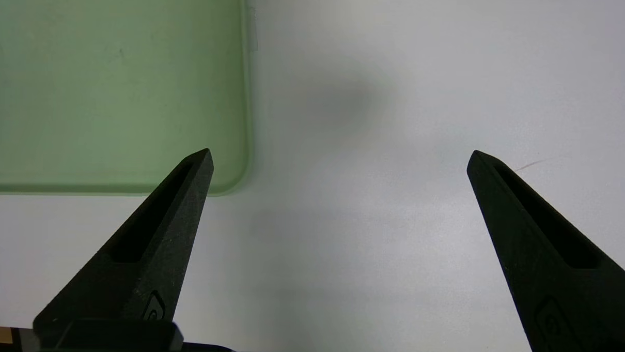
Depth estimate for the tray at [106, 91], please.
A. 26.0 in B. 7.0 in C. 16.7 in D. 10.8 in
D
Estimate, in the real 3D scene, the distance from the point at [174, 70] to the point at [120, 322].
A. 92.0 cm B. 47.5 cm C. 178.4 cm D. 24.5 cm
D
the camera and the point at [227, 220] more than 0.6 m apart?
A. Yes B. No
B
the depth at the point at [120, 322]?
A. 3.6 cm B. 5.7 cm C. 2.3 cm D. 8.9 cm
B
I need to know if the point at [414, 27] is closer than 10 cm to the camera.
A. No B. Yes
A
